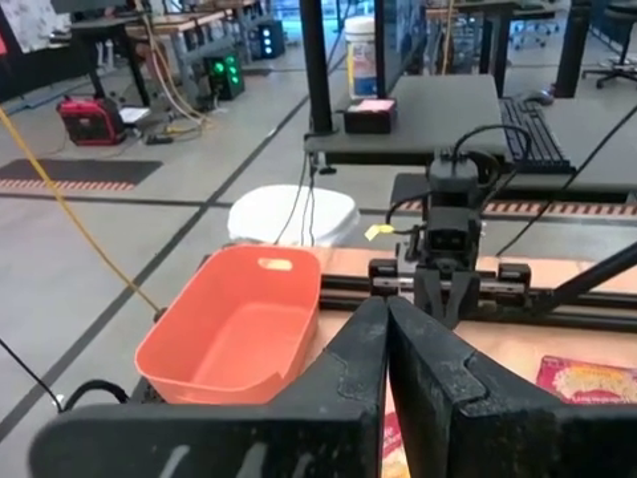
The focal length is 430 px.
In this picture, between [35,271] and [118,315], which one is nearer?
[118,315]

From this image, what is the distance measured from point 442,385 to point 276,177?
3.084 metres

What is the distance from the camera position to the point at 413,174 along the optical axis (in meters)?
2.956

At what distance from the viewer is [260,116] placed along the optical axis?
4305mm

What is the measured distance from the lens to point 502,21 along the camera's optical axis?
2.929 metres

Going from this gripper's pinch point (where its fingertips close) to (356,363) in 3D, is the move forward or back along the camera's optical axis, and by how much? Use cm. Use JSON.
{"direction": "back", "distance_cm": 4.0}

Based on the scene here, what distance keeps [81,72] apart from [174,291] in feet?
15.495

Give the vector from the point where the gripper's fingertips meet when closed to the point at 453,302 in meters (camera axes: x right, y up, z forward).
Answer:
(0.126, -0.048, 0.342)

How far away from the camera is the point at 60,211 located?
3036mm

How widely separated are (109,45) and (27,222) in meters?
2.457

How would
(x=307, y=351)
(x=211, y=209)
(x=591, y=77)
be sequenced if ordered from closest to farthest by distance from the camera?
(x=307, y=351) → (x=211, y=209) → (x=591, y=77)

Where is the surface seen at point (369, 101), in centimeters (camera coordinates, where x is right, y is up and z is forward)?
(12.4, 33.0, 102.8)

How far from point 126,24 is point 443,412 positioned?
4563mm

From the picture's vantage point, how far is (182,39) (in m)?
4.393

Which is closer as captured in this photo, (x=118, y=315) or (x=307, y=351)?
(x=307, y=351)

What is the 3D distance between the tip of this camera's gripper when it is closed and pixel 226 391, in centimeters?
42.6

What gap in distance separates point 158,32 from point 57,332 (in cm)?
319.6

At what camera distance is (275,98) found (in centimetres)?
474.0

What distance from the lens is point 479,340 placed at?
0.642 m

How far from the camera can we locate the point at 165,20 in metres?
4.270

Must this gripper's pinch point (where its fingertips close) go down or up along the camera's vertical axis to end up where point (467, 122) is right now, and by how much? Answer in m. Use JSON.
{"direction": "up", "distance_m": 0.301}

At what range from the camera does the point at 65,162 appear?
3.767 meters

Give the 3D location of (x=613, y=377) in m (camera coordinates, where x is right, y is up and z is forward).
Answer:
(0.398, -0.187, 0.544)

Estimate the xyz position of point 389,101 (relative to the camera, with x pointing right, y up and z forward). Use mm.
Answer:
(170, 326, 1014)

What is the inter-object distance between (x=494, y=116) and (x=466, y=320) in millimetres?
598

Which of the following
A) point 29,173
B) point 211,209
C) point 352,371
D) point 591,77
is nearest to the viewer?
point 352,371

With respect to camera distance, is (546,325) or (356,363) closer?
(356,363)
